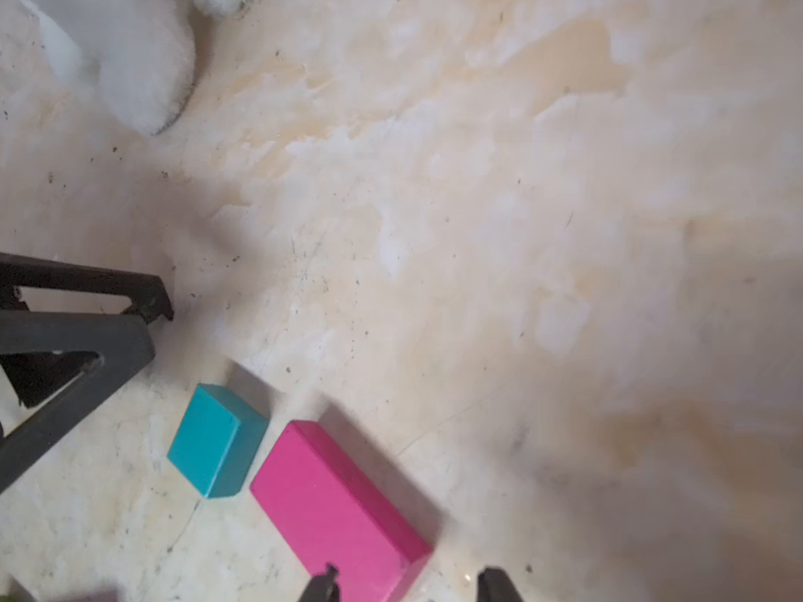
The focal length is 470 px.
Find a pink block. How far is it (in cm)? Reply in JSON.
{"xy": [334, 516], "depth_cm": 14.4}
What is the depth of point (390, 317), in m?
0.16
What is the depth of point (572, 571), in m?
0.12
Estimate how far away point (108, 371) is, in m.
0.16
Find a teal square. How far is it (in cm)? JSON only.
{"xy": [222, 429], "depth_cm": 17.2}
